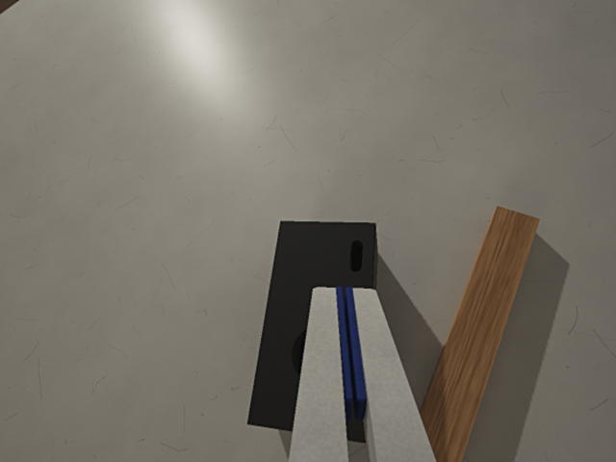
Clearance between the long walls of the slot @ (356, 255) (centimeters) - 0.5 centimetres
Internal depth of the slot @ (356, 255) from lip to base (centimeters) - 0.9 centimetres
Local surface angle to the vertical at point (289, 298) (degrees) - 90 deg
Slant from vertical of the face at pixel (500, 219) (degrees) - 90 deg
